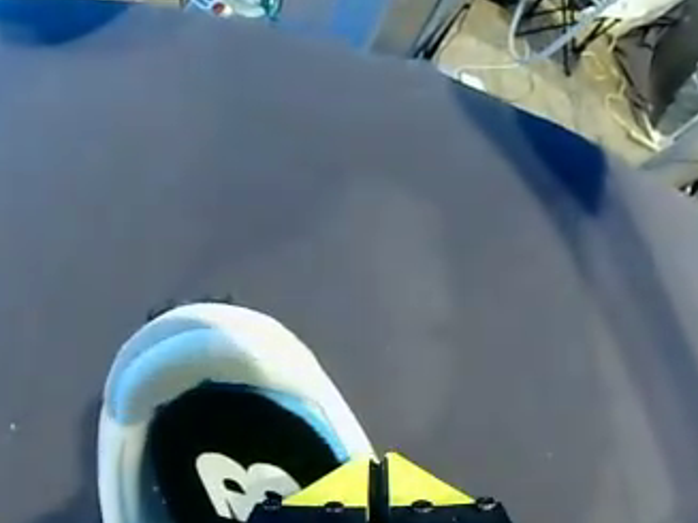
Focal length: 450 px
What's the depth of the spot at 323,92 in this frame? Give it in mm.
296 millimetres, roughly.
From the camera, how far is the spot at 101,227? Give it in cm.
Roughly 21.4 centimetres from the viewpoint.
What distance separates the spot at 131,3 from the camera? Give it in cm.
Roughly 28.9 centimetres from the viewpoint.
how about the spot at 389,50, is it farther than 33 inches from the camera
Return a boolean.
False
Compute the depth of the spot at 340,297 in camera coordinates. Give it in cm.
Maybe 23.6 centimetres.
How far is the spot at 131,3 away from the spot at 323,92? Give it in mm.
It's about 183 millimetres.
